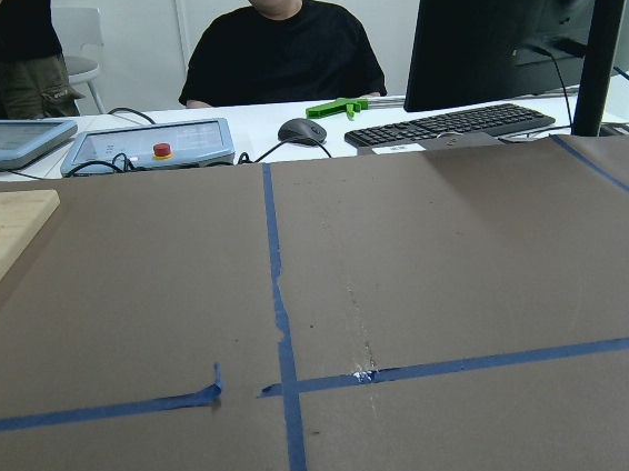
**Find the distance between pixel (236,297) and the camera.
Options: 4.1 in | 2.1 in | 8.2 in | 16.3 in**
16.3 in

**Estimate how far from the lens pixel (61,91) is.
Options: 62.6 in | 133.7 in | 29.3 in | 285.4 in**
62.6 in

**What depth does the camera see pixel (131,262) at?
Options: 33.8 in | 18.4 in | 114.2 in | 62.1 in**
18.4 in

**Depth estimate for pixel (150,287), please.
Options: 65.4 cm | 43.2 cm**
43.2 cm

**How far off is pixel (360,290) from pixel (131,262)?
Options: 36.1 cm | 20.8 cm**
20.8 cm

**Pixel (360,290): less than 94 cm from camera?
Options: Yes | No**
Yes

